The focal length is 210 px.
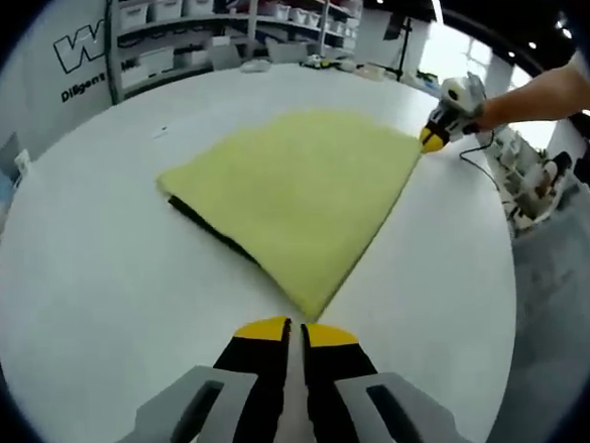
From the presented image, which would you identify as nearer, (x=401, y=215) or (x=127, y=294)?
(x=127, y=294)

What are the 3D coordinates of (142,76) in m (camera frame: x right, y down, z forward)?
(-1.294, -1.240, 1.145)

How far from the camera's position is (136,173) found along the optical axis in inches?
8.64

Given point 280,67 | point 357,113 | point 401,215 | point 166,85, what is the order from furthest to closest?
point 280,67, point 166,85, point 357,113, point 401,215

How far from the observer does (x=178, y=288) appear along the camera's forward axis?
133 mm

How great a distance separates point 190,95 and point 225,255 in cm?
56.2

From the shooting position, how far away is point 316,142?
0.28 m

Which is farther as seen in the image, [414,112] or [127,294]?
[414,112]

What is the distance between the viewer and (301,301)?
0.431ft

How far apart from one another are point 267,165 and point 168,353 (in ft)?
0.66

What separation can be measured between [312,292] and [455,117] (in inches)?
16.45

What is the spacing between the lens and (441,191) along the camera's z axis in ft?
0.83

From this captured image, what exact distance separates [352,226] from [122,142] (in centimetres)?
41.5

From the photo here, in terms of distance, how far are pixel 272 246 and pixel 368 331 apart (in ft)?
0.30

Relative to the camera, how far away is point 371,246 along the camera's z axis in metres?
0.17

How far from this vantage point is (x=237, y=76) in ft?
2.28

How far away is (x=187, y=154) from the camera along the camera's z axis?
25.0cm

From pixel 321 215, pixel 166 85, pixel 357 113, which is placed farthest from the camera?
pixel 166 85

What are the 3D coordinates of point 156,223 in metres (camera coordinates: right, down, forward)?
(-0.128, 0.001, 0.169)

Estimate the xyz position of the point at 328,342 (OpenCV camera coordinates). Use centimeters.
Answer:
(1.5, 5.3, 8.3)

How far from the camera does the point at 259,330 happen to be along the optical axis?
3.53 inches

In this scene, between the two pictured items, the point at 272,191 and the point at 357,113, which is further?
the point at 357,113

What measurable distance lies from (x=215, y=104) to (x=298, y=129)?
0.24m
